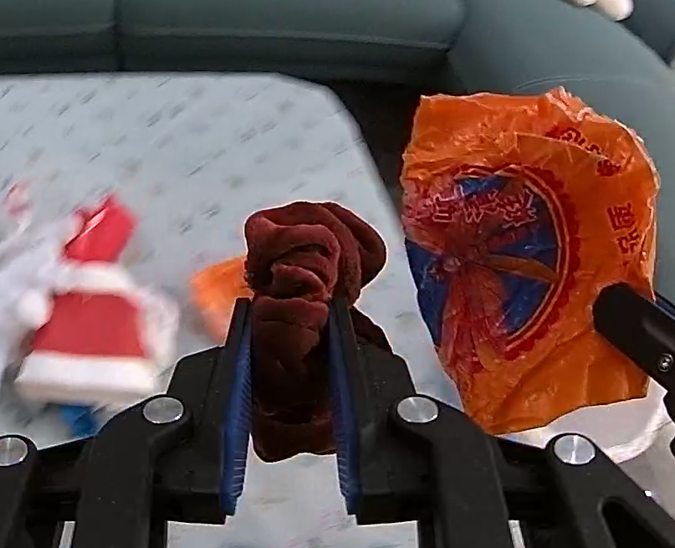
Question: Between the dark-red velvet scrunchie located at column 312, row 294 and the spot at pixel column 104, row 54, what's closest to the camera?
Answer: dark-red velvet scrunchie located at column 312, row 294

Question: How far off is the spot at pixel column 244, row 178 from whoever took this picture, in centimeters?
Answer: 47.7

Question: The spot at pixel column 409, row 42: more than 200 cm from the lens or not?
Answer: No

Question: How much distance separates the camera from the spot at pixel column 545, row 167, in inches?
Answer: 6.2

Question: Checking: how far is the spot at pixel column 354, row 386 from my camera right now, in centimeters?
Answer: 9.1

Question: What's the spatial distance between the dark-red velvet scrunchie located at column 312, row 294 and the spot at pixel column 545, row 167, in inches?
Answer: 3.6

